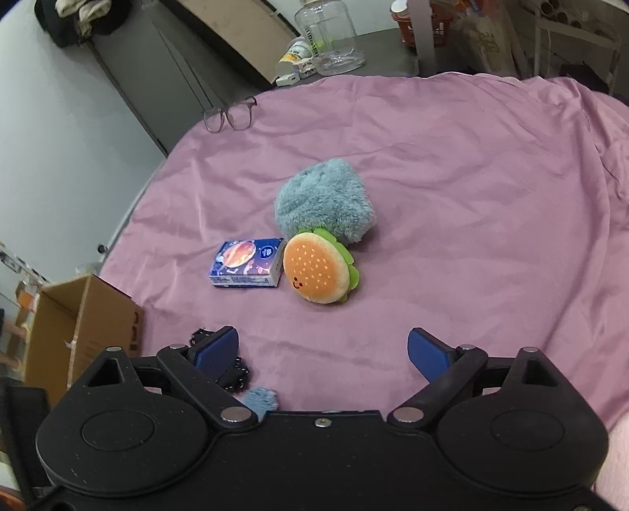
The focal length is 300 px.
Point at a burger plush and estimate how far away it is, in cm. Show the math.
Location: (318, 271)
Edges: (290, 239), (346, 295)
Size in the image = sqrt((346 - 290)^2 + (295 - 239)^2) = 79 px
Physical size ≈ 6.1 cm
Depth = focal length * physical size / size in the image = 300 * 6.1 / 79 = 23.2 cm
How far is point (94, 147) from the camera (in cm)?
101.9
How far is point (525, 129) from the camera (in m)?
0.26
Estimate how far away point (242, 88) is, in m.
0.63
